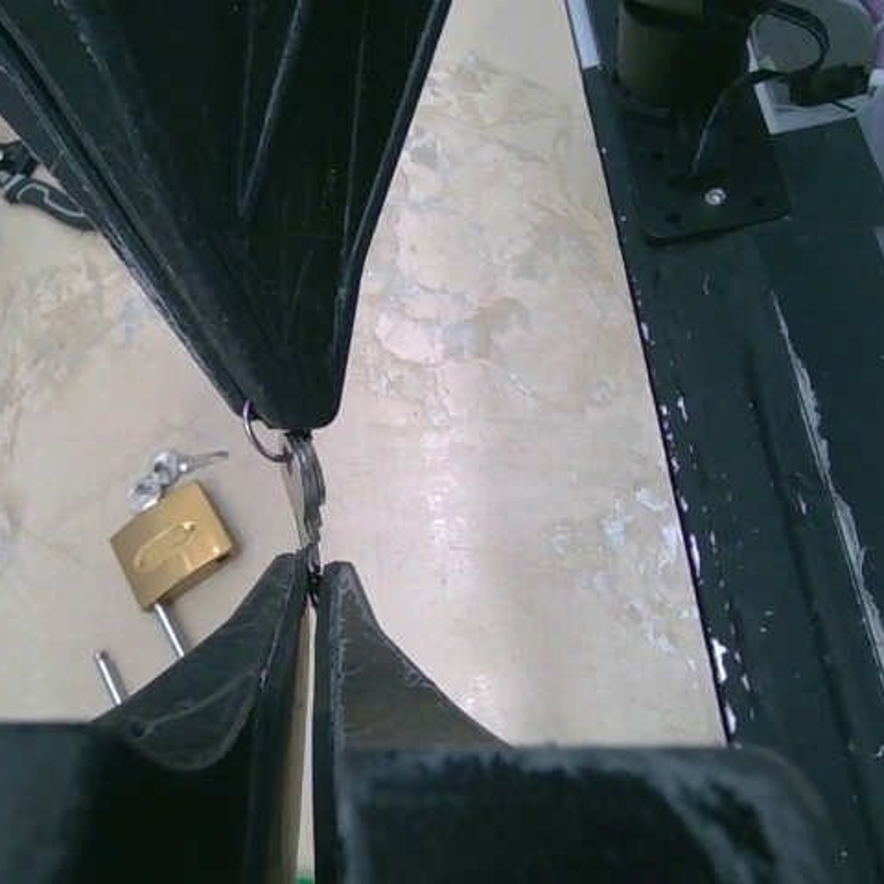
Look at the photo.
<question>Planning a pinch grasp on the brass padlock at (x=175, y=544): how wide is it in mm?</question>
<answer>57 millimetres</answer>
